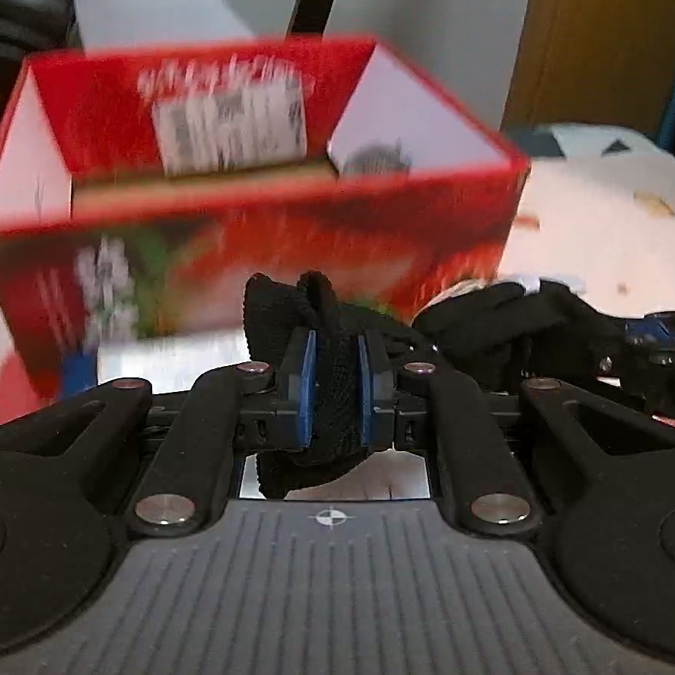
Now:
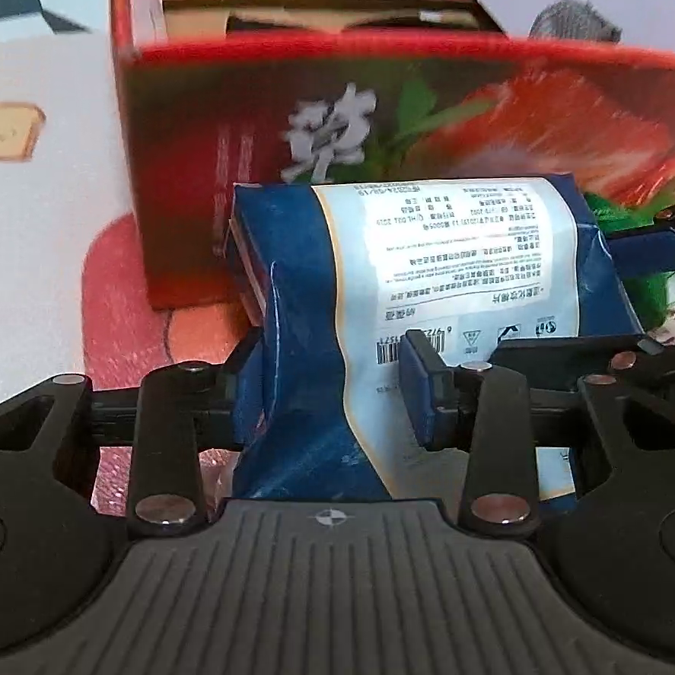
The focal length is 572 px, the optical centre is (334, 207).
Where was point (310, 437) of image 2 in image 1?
hidden
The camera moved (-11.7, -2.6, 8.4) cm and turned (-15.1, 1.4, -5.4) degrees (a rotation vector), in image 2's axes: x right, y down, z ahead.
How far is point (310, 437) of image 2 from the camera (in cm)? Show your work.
Same point in image 1: hidden, so can't triangulate
Depth ≈ 14.7 cm
